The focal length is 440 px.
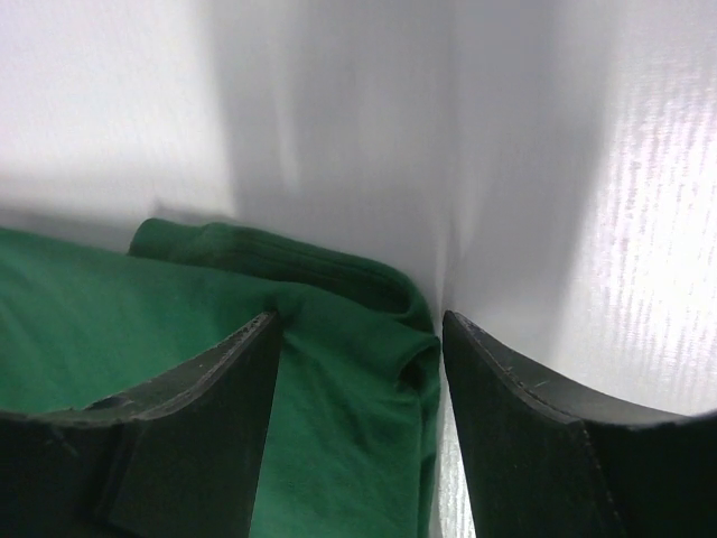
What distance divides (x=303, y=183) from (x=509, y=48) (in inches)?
3.07

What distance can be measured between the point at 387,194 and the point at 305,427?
9.4cm

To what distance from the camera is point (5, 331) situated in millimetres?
223

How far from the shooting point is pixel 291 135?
0.152 meters

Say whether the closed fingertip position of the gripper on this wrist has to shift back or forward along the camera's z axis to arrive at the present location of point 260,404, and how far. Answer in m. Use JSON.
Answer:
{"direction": "back", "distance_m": 0.029}

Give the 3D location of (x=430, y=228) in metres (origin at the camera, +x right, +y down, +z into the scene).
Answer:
(0.022, -0.012, 0.146)

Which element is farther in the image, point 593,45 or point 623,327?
point 623,327

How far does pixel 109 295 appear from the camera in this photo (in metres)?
0.188

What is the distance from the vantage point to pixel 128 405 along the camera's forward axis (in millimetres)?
72

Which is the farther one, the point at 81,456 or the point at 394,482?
the point at 394,482

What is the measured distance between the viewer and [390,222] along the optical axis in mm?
150

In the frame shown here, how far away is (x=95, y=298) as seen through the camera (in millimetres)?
192

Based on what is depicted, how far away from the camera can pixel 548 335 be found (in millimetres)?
145

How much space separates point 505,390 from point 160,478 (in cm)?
6.0

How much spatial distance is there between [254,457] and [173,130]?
12.5 cm

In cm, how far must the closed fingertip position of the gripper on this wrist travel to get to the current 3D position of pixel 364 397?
3.1

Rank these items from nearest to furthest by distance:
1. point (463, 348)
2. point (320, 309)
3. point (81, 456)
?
1. point (81, 456)
2. point (463, 348)
3. point (320, 309)

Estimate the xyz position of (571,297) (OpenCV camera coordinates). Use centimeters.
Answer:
(6.6, 1.0, 13.8)

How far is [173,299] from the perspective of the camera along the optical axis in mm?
174

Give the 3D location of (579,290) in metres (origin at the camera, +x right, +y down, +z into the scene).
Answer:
(0.068, 0.008, 0.136)

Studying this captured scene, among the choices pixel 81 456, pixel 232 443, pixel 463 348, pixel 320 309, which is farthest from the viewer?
pixel 320 309

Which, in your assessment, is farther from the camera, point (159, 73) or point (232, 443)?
point (159, 73)

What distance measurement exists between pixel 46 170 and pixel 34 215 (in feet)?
0.101

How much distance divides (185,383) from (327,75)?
0.338ft

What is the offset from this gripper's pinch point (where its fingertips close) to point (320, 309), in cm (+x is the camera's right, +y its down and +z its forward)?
(-1.4, -0.1, 0.7)

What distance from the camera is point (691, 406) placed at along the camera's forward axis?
0.451 feet

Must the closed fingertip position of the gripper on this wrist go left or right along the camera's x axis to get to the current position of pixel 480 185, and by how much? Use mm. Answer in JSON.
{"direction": "right", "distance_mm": 37}
